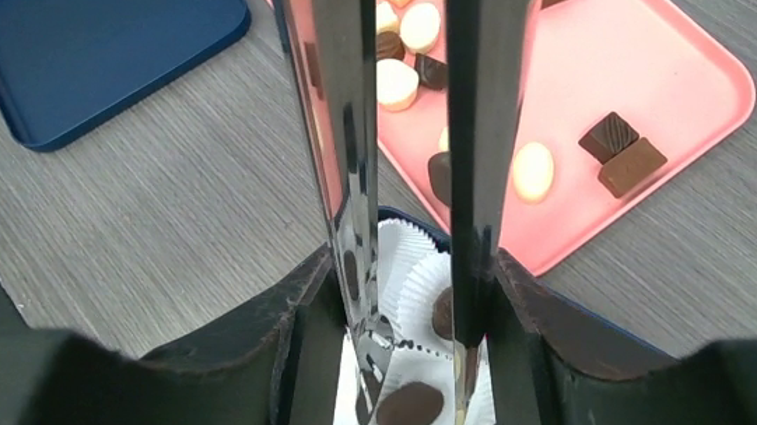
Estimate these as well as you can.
The camera is separated from the pink tray by 37.2 cm.
The mid-brown chocolate block at x=640, y=160 is roughly 2.0 cm across.
The camera sees the mid-brown chocolate block at x=640, y=160 at a depth of 32.6 cm.
Based on the photo, the length of the mid-brown chocolate block at x=640, y=160 is estimated at 3.7 cm.
